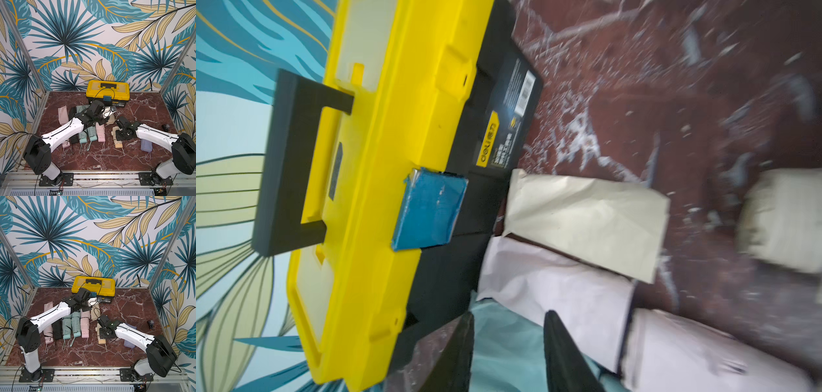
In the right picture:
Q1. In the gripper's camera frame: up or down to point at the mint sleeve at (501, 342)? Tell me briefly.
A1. Down in the wrist-cam view.

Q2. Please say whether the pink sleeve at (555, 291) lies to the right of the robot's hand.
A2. yes

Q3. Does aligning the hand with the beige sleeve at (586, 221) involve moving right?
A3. yes

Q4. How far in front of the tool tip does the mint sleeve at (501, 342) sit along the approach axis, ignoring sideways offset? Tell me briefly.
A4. 9.7 centimeters or so.

